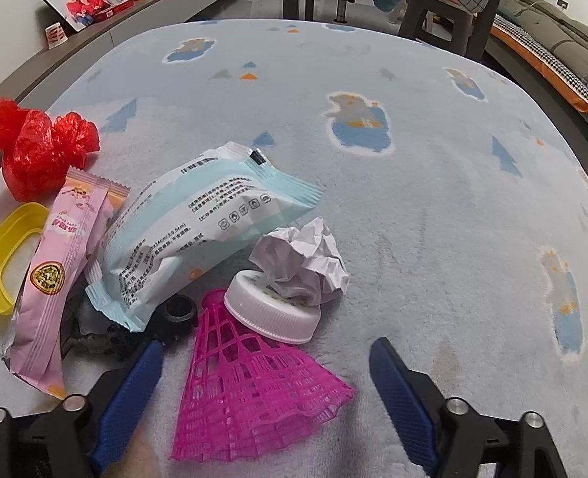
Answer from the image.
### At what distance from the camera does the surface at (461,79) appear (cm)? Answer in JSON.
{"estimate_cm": 32.2}

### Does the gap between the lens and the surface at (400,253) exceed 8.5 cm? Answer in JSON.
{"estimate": true}

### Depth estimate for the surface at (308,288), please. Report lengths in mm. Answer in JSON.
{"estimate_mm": 107}

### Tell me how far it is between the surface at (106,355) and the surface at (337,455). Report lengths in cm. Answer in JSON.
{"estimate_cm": 11.6}

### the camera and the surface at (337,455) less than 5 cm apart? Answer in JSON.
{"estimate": false}

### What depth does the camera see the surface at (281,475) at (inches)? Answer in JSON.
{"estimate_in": 3.8}

